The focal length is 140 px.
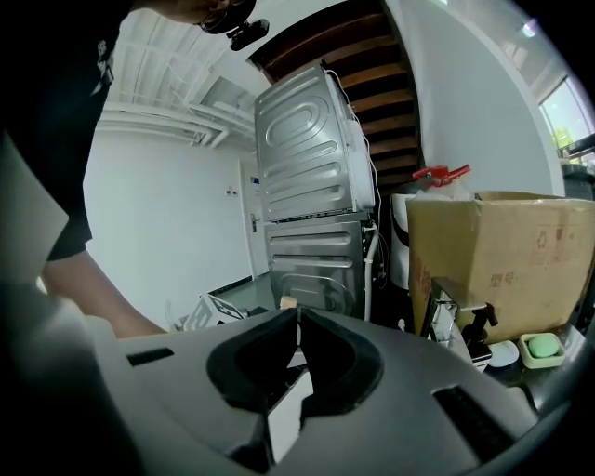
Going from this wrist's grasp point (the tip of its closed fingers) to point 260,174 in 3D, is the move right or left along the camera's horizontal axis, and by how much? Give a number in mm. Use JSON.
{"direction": "left", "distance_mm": 195}

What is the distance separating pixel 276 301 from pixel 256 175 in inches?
92.09

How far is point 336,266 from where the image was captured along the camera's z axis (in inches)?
21.67

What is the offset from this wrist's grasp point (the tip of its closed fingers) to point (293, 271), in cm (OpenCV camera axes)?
(-2.1, 10.7, 56.5)

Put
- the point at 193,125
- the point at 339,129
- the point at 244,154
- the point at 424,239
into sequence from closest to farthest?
the point at 424,239
the point at 339,129
the point at 193,125
the point at 244,154

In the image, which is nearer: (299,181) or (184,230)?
(299,181)

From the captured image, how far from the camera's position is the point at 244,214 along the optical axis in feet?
7.291

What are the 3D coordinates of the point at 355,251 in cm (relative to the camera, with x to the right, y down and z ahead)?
(21.0, 4.6, 50.0)

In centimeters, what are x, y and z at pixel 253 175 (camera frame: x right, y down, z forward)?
(-82.8, -115.8, 235.5)

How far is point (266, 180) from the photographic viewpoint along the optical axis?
0.675 metres

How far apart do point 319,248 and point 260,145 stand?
0.624m

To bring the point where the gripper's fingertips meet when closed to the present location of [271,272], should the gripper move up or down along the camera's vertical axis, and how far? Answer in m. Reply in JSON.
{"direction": "down", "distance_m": 0.133}

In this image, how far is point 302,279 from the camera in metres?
0.647

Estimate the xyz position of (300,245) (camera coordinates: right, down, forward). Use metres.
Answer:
(0.008, 0.031, 0.628)

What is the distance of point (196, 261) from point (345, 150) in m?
1.999

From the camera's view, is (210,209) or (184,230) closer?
(184,230)

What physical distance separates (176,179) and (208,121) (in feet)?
2.738

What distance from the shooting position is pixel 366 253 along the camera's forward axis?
0.504 metres

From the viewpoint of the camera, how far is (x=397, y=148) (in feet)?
4.137

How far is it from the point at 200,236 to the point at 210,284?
2.245 feet

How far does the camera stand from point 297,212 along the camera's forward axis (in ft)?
1.988

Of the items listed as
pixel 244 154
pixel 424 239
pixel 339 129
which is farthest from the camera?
pixel 244 154

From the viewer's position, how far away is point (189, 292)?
1489 millimetres

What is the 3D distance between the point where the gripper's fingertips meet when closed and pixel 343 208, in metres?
0.462

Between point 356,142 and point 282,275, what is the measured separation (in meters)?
0.732

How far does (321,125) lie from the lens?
0.482 meters

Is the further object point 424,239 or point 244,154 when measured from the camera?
point 244,154
